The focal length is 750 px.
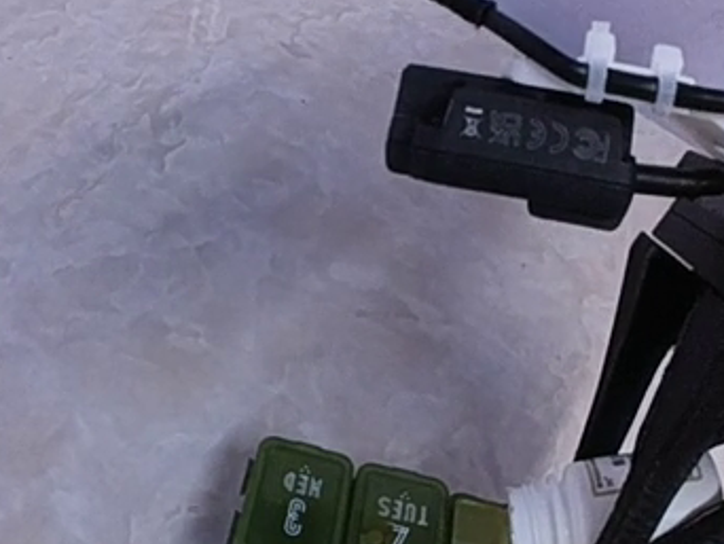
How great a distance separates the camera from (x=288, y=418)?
0.812ft

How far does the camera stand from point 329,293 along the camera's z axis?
0.968ft

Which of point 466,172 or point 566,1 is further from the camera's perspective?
point 566,1

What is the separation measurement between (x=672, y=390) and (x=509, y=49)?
42.1 centimetres

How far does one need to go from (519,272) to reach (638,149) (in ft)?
0.631

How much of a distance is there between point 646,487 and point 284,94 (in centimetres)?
29.8

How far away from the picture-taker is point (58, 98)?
343mm

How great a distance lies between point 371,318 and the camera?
0.292 meters

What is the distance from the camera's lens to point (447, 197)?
365mm

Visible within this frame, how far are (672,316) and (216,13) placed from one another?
35.7cm

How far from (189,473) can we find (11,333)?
8.1 cm

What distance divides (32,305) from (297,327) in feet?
0.322

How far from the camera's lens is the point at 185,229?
0.984 feet

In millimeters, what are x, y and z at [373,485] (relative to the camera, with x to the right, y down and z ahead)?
(4, 61, 208)

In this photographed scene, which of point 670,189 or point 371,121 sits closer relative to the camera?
point 670,189

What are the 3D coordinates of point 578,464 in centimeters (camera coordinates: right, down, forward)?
(5.8, 5.1, 19.0)

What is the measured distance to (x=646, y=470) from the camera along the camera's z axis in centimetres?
15.6

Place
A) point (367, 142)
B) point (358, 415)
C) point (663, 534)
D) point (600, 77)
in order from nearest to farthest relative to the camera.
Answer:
point (600, 77), point (663, 534), point (358, 415), point (367, 142)

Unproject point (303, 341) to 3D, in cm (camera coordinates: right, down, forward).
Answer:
(-2.1, 2.6, 27.4)

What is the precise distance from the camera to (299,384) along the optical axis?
25.9 cm

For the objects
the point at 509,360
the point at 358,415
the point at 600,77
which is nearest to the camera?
the point at 600,77

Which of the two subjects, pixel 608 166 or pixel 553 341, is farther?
pixel 553 341

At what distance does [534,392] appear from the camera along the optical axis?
28.7 cm
